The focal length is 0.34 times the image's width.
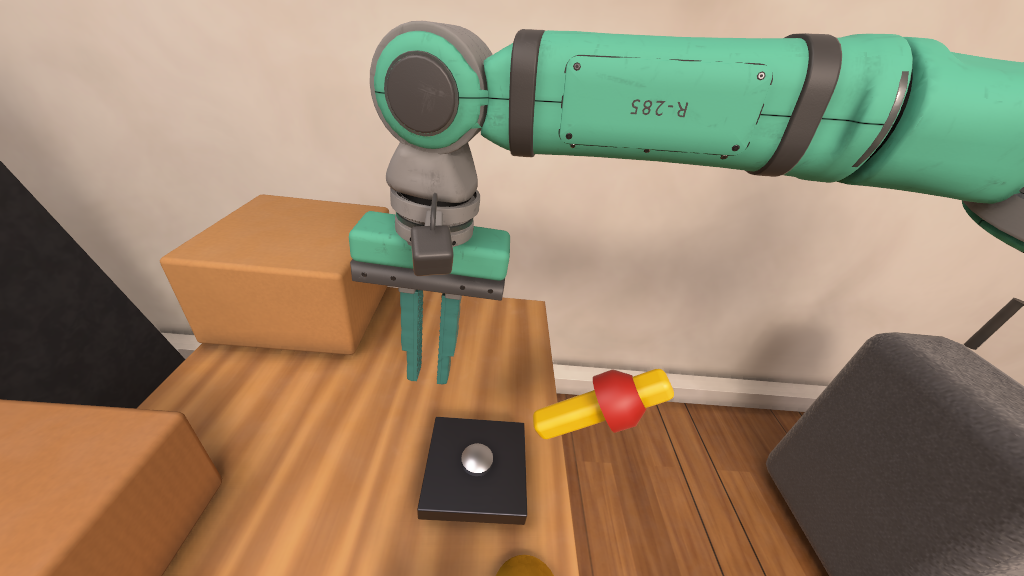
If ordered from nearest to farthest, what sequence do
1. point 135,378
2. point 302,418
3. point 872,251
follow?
point 302,418 → point 135,378 → point 872,251

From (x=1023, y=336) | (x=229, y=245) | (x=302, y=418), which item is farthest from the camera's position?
(x=1023, y=336)

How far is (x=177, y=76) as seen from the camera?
1013 mm

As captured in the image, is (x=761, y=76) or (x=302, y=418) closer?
(x=761, y=76)

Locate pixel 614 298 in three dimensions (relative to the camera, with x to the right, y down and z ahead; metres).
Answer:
(0.390, 0.040, 1.428)

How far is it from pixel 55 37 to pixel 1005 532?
2.437 m

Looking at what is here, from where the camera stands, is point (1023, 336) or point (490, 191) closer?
point (490, 191)

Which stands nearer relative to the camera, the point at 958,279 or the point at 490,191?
the point at 490,191

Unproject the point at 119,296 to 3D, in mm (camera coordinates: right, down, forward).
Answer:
(-1116, 24, 1067)

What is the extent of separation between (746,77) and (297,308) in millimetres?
593

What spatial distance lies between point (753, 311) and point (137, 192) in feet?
7.169

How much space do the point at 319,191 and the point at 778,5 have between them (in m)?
1.355

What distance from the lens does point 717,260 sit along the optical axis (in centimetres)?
133.5

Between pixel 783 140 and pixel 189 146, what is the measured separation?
1470 millimetres

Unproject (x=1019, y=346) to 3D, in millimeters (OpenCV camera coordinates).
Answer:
(2120, 244, 1568)

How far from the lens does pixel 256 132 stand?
3.586 ft

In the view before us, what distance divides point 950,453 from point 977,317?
110.6 centimetres

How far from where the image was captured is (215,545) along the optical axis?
0.388 metres

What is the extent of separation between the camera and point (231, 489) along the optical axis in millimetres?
433

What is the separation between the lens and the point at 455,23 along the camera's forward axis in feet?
3.110

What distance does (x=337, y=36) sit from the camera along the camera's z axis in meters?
0.963

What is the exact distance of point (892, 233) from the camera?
4.187ft

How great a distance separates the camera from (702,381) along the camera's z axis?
160.9 cm
